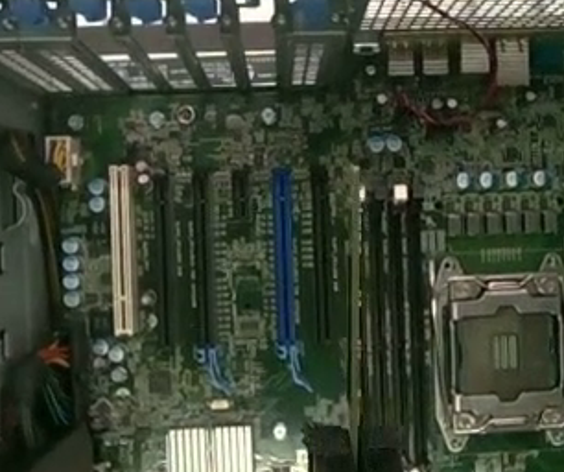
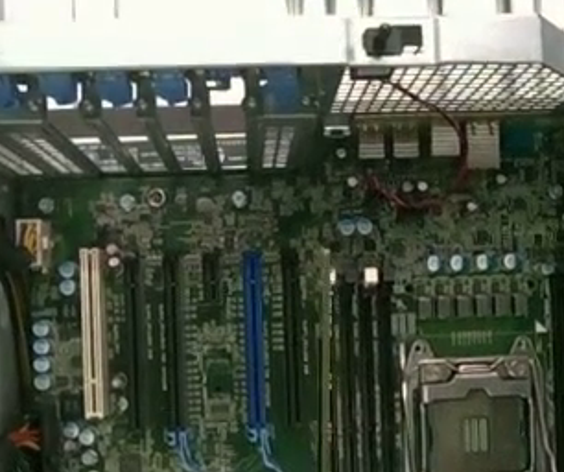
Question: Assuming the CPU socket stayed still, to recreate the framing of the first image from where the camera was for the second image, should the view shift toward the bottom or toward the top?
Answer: Toward the bottom

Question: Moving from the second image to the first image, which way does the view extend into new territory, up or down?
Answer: Down

